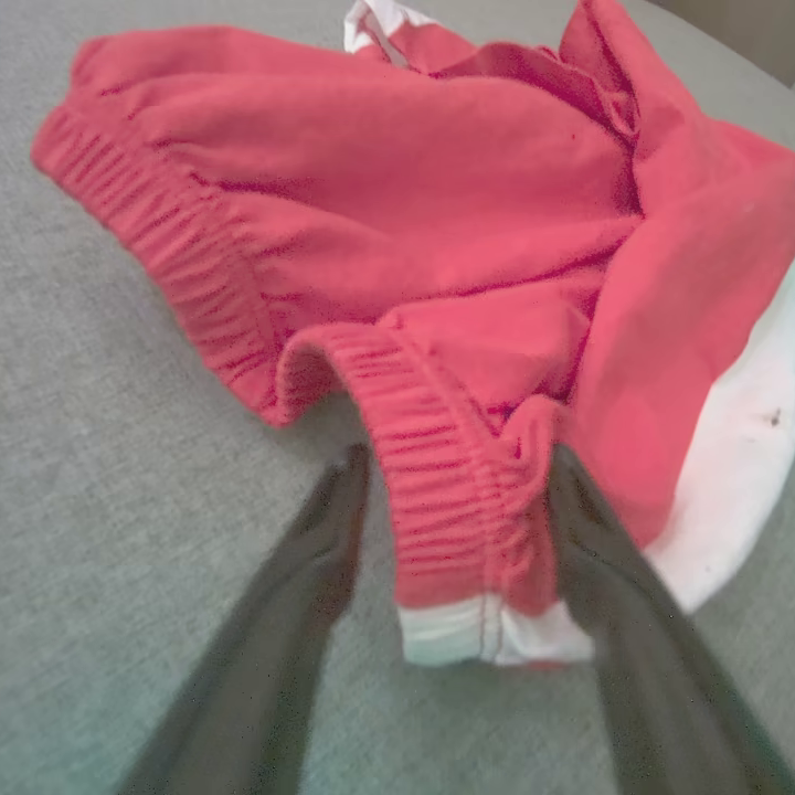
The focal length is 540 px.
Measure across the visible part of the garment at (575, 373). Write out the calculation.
Actual span ≈ 17.5 cm
Edge pixels: (334, 52), (728, 575)
Span in pixels = √((728 − 334)² + (575 − 52)²) = 655 px
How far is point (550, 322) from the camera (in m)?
0.134
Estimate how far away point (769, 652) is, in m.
0.159
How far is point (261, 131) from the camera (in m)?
0.130
